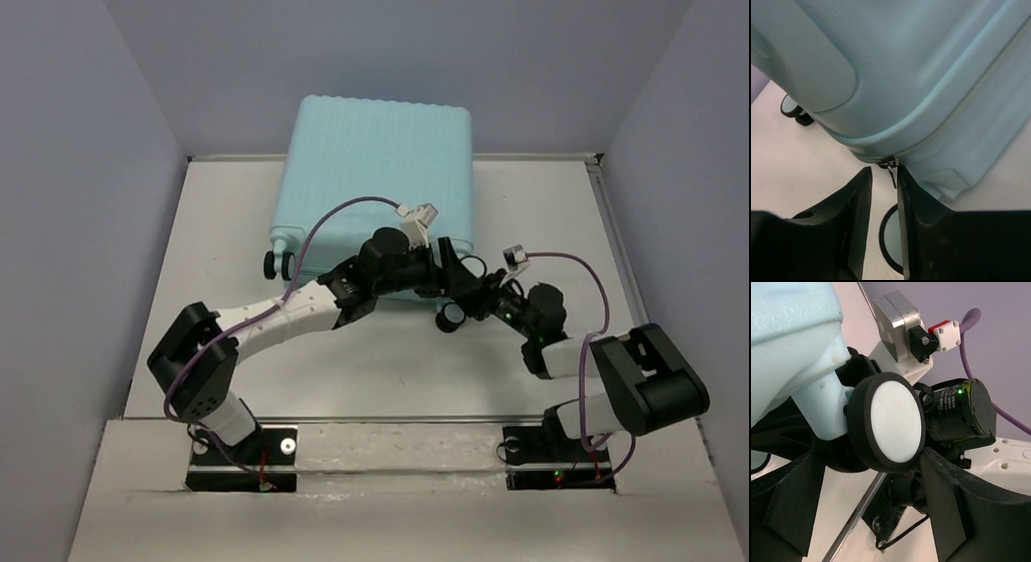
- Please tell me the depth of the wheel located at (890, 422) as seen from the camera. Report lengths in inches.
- Roughly 5.0 in.
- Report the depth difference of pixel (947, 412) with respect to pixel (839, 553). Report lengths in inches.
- Roughly -5.5 in.
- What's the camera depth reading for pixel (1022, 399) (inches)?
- Roughly 22.1 in.
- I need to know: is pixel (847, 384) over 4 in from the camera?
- Yes.
